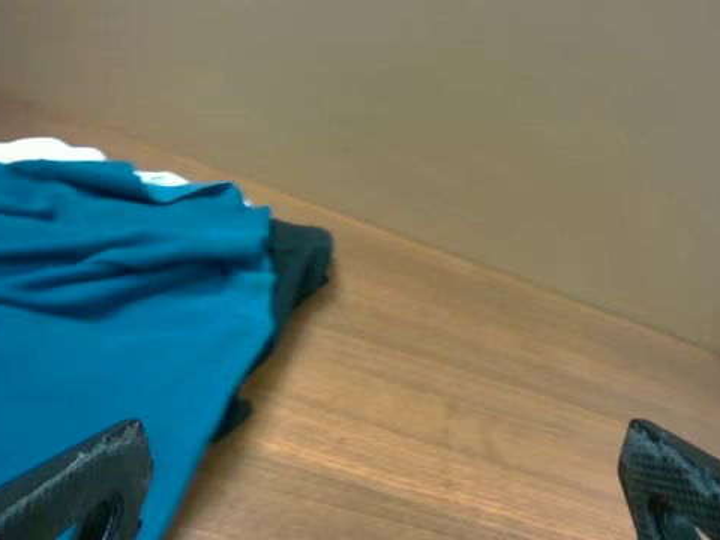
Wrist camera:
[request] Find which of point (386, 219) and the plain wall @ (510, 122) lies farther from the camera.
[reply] point (386, 219)
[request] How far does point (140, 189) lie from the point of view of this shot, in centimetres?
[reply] about 44.4 cm
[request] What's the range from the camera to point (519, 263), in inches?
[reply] about 24.7 in
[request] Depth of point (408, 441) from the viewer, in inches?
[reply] about 13.3 in
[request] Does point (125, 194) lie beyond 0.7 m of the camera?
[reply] no
